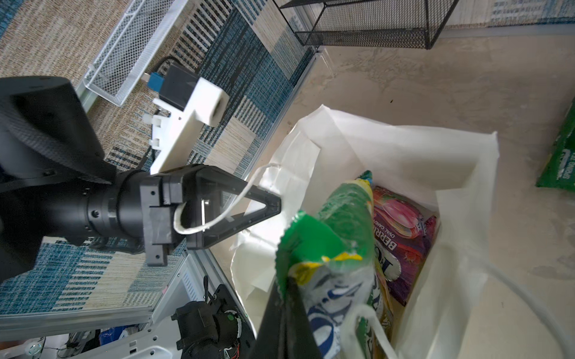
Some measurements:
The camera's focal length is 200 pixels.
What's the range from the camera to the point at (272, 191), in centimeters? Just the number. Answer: 19.9
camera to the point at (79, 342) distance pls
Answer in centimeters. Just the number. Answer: 88.4
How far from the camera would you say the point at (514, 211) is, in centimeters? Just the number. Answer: 28.1
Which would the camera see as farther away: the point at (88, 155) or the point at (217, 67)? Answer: point at (217, 67)
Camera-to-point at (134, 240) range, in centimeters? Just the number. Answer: 17.0
